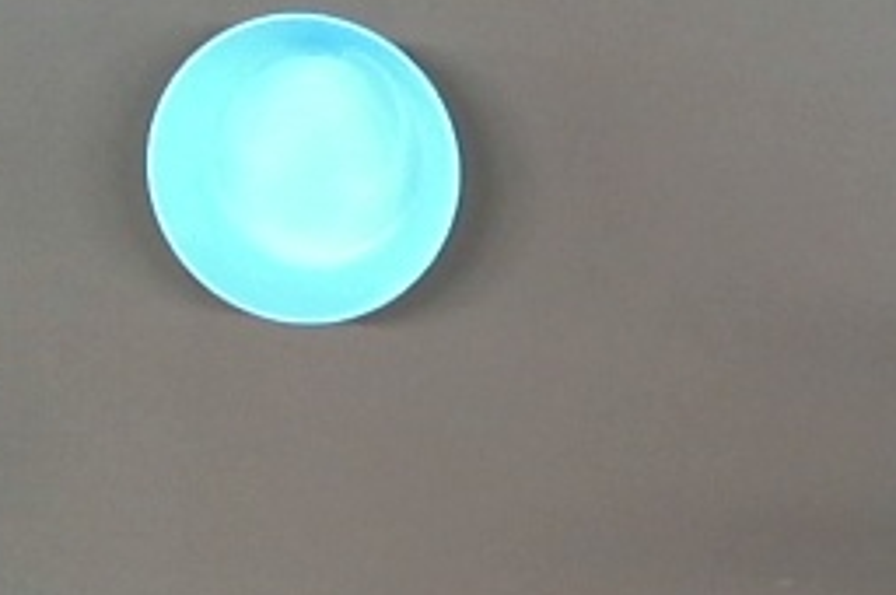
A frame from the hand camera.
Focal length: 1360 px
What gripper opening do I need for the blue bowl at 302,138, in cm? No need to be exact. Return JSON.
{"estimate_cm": 12}

